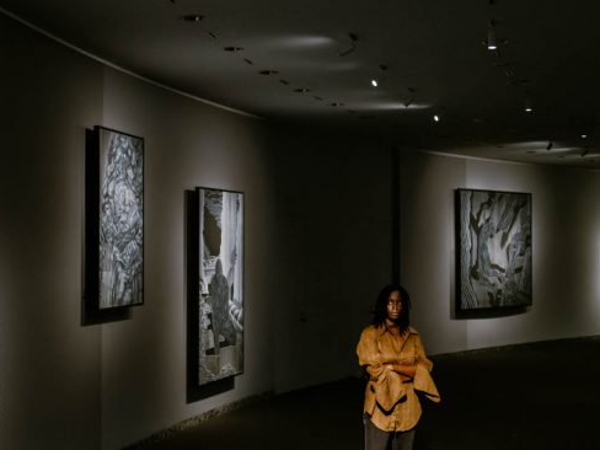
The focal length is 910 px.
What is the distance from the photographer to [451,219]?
62.0 feet

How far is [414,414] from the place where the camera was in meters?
6.43

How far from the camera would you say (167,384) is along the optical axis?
10274mm

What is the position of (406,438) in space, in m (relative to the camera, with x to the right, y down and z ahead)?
(0.76, 1.53, 6.48)

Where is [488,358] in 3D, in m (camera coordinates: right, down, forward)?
(3.77, 2.69, 18.32)

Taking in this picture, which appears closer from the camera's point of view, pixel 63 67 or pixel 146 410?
pixel 63 67

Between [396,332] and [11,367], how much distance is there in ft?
9.62

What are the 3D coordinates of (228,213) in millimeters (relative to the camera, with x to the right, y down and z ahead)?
(-932, -146, 11653)

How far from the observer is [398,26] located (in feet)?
25.8

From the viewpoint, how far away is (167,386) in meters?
10.3

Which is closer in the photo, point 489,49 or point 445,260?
point 489,49

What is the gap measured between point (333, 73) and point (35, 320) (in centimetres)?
435

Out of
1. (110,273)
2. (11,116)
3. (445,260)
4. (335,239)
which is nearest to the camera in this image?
(11,116)

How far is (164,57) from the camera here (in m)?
8.71

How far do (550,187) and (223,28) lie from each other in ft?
50.0

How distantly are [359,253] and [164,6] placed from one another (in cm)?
973

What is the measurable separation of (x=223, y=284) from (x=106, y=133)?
348cm

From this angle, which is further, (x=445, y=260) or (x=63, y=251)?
(x=445, y=260)

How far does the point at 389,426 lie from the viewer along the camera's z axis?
20.8 feet

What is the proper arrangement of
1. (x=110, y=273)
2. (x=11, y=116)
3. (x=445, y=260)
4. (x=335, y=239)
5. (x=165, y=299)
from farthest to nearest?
(x=445, y=260) → (x=335, y=239) → (x=165, y=299) → (x=110, y=273) → (x=11, y=116)

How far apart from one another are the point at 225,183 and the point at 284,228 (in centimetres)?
228

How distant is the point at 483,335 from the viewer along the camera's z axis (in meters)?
19.5

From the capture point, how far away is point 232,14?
7238 mm
